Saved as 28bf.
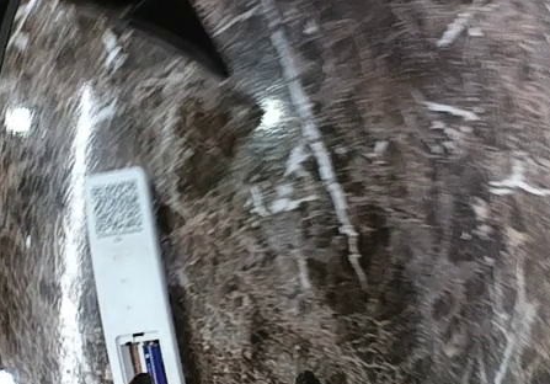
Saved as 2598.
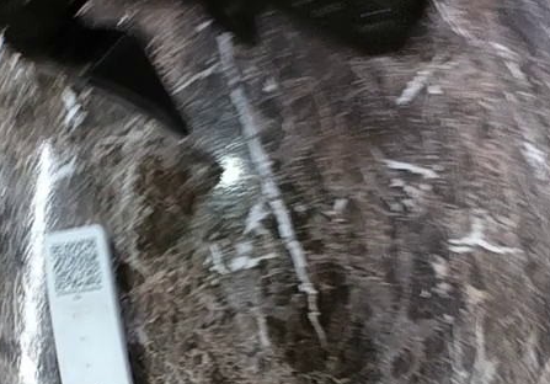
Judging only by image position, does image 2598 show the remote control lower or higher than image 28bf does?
lower

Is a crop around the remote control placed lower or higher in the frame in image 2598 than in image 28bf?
lower

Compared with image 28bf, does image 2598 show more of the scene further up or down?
up

